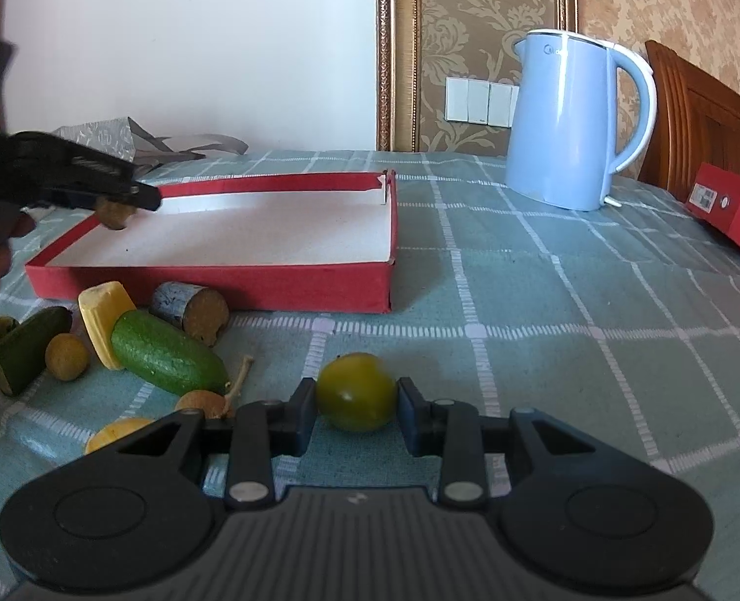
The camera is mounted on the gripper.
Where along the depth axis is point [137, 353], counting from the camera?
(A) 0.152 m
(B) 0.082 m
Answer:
(A) 0.152 m
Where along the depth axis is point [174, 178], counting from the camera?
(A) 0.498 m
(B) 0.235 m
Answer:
(A) 0.498 m
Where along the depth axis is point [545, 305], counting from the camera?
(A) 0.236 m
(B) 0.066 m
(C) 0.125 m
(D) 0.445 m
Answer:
(A) 0.236 m
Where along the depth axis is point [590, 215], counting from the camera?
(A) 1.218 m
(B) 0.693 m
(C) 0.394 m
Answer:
(C) 0.394 m
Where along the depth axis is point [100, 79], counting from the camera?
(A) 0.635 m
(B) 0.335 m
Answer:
(A) 0.635 m
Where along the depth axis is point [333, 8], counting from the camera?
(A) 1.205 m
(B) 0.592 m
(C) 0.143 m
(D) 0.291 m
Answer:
(B) 0.592 m
